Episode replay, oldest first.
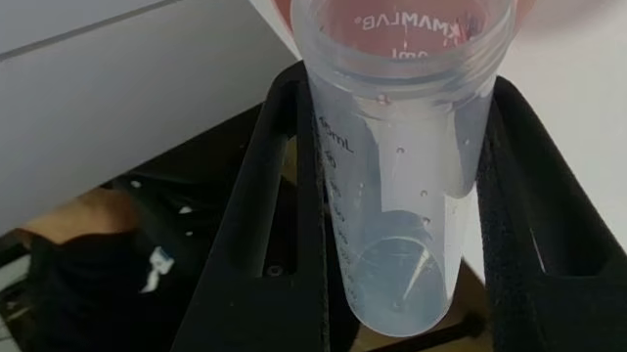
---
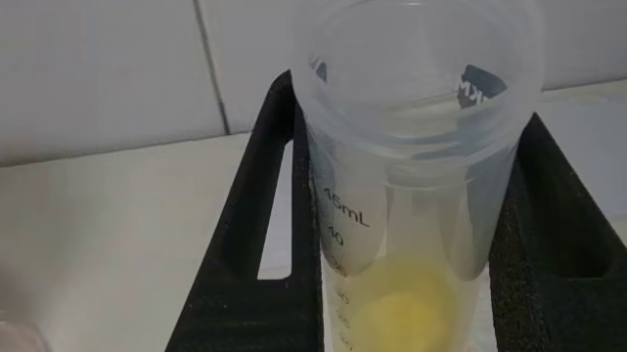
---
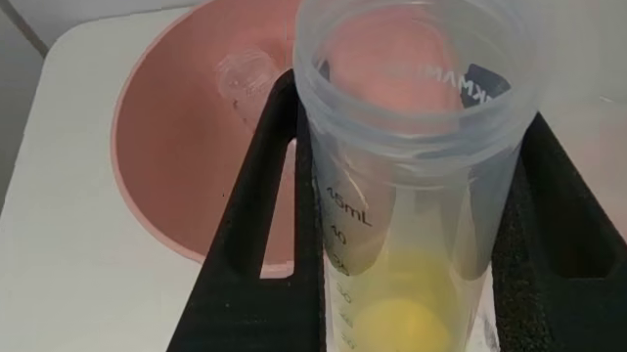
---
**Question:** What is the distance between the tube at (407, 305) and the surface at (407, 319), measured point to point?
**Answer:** roughly 0.004 m

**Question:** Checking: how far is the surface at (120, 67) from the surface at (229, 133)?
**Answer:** Roughly 0.107 m in a straight line.

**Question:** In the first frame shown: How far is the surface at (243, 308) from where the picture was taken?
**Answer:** About 0.078 m.

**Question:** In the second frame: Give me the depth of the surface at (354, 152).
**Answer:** It's 0.090 m away.

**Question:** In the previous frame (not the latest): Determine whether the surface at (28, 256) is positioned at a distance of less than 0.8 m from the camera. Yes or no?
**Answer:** Yes

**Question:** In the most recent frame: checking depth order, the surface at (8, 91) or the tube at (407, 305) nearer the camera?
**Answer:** Going with the tube at (407, 305).

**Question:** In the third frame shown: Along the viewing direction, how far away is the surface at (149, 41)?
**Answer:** Roughly 0.399 m.

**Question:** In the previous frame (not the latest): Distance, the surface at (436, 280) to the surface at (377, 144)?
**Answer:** Around 0.032 m, point to point.

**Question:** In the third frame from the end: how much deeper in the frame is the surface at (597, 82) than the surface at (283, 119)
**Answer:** The gap is 0.183 m.

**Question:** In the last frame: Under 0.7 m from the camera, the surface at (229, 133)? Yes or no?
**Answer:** Yes

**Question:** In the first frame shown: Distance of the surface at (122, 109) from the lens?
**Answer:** 0.597 m.

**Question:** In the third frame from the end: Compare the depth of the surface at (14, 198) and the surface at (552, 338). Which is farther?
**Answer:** The surface at (14, 198) is the farther one.

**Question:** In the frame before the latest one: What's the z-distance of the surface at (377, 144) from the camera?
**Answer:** Approximately 0.087 m.

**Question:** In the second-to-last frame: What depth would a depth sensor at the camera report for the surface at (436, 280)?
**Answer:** I'd estimate 0.108 m.

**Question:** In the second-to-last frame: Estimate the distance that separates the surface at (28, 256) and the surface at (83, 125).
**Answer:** Looks like 0.091 m.

